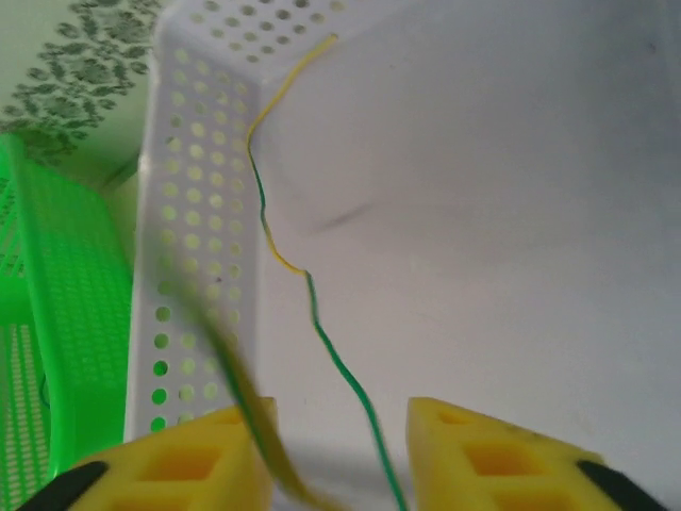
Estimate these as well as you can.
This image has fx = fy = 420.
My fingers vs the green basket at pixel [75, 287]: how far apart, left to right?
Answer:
Left by 19.4 centimeters
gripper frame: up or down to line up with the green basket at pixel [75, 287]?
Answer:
Down
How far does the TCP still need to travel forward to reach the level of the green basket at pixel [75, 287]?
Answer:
Around 19.7 centimeters
